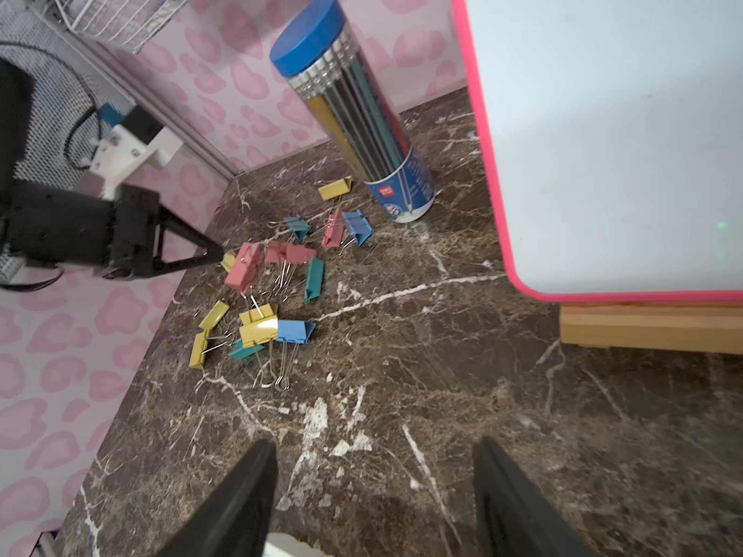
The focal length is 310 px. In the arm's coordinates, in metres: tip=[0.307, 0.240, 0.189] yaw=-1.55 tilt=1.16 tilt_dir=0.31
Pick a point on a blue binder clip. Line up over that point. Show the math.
Blue binder clip: pixel (355, 221)
Going straight down, the gripper lands at: (507, 491)
Error right in the image ≈ -0.118 m
Error up in the image ≈ 0.280 m
Image right, in the arm's axes = (cos(yaw), sin(yaw)) = (cos(-1.55), sin(-1.55)) = (0.021, -1.000)
Image up, in the arm's axes = (-sin(yaw), cos(yaw)) = (1.000, 0.021)
Move = error right · image right + error up · image up = -0.118 · (0.021, -1.000) + 0.280 · (1.000, 0.021) = (0.278, 0.124) m
Target = tip + move = (0.307, 0.240) + (0.278, 0.124) = (0.585, 0.364) m
Distance to move = √(0.278² + 0.124²) = 0.304 m
Already lined up (within 0.02 m)? 0.304 ≥ 0.02, so no
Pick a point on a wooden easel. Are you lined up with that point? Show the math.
Wooden easel: pixel (640, 320)
Going straight down, the gripper lands at: (507, 491)
Error right in the image ≈ 0.099 m
Error up in the image ≈ 0.069 m
Image right, in the arm's axes = (cos(yaw), sin(yaw)) = (cos(-1.55), sin(-1.55)) = (0.021, -1.000)
Image up, in the arm's axes = (-sin(yaw), cos(yaw)) = (1.000, 0.021)
Move = error right · image right + error up · image up = 0.099 · (0.021, -1.000) + 0.069 · (1.000, 0.021) = (0.071, -0.098) m
Target = tip + move = (0.307, 0.240) + (0.071, -0.098) = (0.378, 0.142) m
Distance to move = √(0.071² + (-0.098)²) = 0.121 m
Lined up (within 0.02 m)? 0.121 ≥ 0.02, so no
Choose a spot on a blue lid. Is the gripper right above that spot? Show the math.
Blue lid: pixel (312, 31)
Going straight down, the gripper lands at: (507, 491)
Error right in the image ≈ -0.027 m
Error up in the image ≈ 0.251 m
Image right, in the arm's axes = (cos(yaw), sin(yaw)) = (cos(-1.55), sin(-1.55)) = (0.021, -1.000)
Image up, in the arm's axes = (-sin(yaw), cos(yaw)) = (1.000, 0.021)
Move = error right · image right + error up · image up = -0.027 · (0.021, -1.000) + 0.251 · (1.000, 0.021) = (0.250, 0.032) m
Target = tip + move = (0.307, 0.240) + (0.250, 0.032) = (0.557, 0.272) m
Distance to move = √(0.250² + 0.032²) = 0.252 m
Lined up (within 0.02 m)? 0.252 ≥ 0.02, so no
